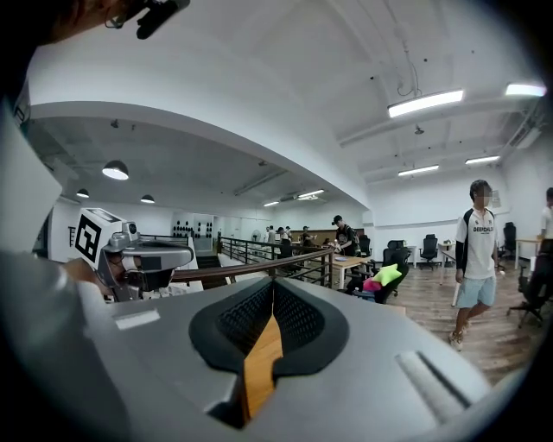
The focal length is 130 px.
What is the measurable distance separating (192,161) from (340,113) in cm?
441.0

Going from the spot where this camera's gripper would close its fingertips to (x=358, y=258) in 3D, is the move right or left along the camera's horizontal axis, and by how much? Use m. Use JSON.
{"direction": "right", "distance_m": 1.704}

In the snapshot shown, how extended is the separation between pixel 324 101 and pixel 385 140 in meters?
1.979

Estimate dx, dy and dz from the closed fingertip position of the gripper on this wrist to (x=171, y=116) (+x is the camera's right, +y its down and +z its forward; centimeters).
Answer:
(-85.8, -87.3, 63.2)

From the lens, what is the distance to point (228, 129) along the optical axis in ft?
3.275

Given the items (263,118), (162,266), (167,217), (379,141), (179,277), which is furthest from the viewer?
(167,217)

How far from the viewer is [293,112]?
1727 millimetres

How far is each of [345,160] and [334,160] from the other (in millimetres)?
794

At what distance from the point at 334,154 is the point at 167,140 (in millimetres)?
4231

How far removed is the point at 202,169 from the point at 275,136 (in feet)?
13.320

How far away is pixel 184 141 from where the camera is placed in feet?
8.990

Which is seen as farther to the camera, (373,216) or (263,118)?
(373,216)

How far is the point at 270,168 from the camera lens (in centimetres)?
441.0

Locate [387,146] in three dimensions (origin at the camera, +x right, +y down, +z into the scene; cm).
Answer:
(303.2, -188.5, 261.6)

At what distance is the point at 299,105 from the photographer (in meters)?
1.869

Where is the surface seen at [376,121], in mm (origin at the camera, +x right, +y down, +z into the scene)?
(2198, -2069, 2029)

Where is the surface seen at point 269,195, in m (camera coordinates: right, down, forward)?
(-0.355, -1.063, 6.772)

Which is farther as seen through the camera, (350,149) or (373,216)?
(373,216)

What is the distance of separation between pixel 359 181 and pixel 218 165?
15.837 feet

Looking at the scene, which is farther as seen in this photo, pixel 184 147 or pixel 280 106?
pixel 184 147

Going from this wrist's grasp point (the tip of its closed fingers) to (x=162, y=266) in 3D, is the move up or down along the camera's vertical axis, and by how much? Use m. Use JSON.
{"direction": "down", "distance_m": 0.021}

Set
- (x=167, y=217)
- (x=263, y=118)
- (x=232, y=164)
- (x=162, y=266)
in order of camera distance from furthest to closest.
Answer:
(x=167, y=217) > (x=232, y=164) > (x=263, y=118) > (x=162, y=266)

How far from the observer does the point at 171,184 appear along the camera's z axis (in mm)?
4785

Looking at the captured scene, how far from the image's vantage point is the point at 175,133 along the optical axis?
7.875ft

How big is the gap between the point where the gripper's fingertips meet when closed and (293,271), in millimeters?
3351

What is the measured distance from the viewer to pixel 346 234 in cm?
276.0

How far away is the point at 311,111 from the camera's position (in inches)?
84.42
